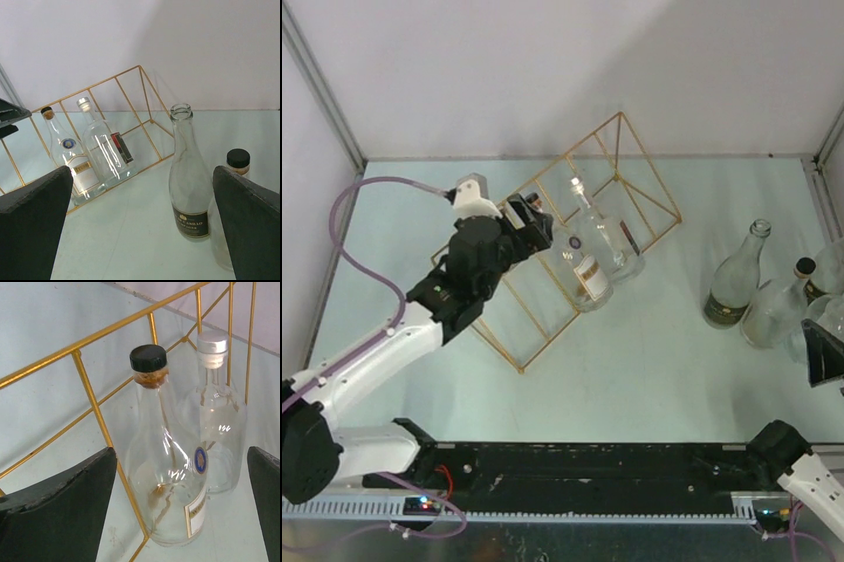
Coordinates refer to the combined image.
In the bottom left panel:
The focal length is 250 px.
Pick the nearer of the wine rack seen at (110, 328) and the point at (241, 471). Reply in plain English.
The wine rack seen at (110, 328) is closer.
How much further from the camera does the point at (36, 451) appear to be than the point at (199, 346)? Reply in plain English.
Approximately 3.8 inches.
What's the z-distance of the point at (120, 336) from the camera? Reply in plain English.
That's 18.4 inches.
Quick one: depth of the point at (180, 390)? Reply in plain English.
Close to 18.9 inches.
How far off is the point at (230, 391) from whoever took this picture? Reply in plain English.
The depth is 11.4 inches.
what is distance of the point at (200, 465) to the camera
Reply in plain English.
It's about 9.7 inches away.
